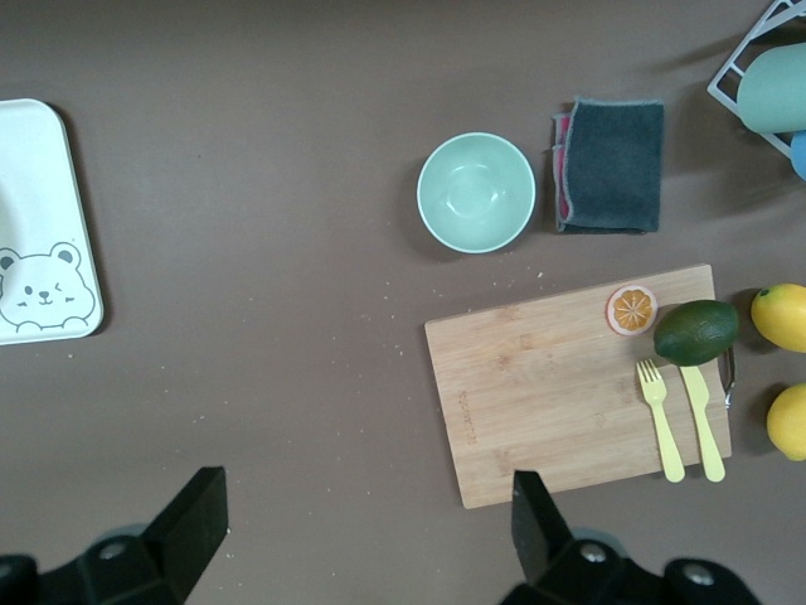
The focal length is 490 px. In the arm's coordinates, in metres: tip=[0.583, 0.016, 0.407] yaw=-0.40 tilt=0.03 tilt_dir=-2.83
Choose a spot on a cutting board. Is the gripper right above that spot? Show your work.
Cutting board: at (538, 387)
Spot straight below the gripper: (402, 307)
Error right in the picture ≈ 0.156 m
Error up in the picture ≈ -0.094 m
Picture right, in the arm's axes = (cos(yaw), sin(yaw)) = (cos(-0.40), sin(-0.40)) = (0.921, -0.389)
Picture up, in the arm's axes = (-sin(yaw), cos(yaw)) = (0.389, 0.921)
Move = error right · picture right + error up · picture up = 0.156 · (0.921, -0.389) + (-0.094) · (0.389, 0.921) = (0.107, -0.147) m
Goal = tip + move = (0.583, 0.016) + (0.107, -0.147) = (0.690, -0.131) m
Distance to move = √(0.107² + (-0.147)²) = 0.182 m
Lined up (within 0.02 m)? 0.182 ≥ 0.02, so no
